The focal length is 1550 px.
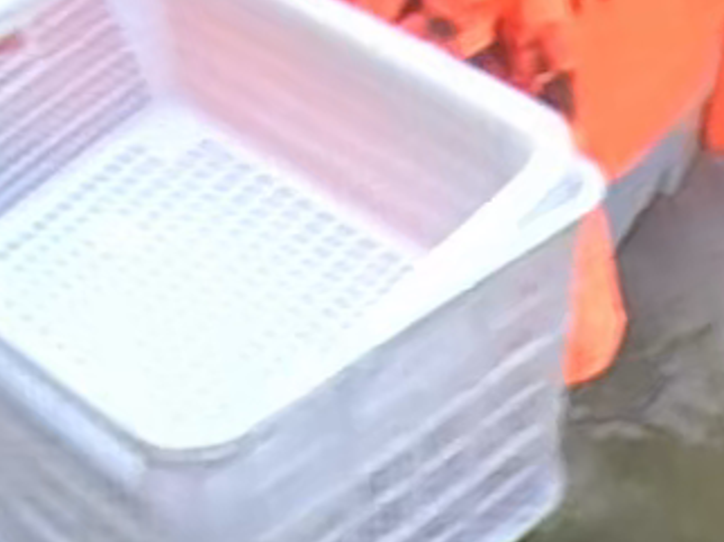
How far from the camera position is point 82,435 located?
1018 millimetres

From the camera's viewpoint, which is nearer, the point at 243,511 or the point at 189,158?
the point at 243,511

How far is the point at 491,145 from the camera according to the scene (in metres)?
1.181

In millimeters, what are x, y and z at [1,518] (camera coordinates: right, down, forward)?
(-284, 194, 1237)

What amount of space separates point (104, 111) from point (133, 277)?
0.605 ft

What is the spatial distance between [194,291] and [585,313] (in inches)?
13.91

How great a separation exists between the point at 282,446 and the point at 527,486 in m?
0.349

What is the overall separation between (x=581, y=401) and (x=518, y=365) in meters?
0.762

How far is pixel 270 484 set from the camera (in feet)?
3.239

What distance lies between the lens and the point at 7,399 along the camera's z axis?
109.8 cm

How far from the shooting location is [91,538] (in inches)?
43.90

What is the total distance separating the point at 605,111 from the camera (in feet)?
5.084

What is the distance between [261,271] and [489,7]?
0.991ft

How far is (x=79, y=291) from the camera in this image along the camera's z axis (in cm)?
137.8

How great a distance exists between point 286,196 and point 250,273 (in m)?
0.090

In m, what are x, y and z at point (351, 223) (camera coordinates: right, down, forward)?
(-0.009, -0.041, 1.347)

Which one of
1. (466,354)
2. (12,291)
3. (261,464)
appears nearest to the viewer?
(261,464)

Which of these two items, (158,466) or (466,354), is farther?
(466,354)

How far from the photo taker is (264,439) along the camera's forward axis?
94.9 cm

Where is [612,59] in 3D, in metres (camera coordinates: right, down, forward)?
(0.248, -0.209, 1.518)

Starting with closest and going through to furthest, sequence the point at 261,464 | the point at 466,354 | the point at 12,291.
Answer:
the point at 261,464 < the point at 466,354 < the point at 12,291

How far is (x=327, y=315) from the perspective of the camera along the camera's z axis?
1292mm

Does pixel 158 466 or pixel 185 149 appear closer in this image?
pixel 158 466
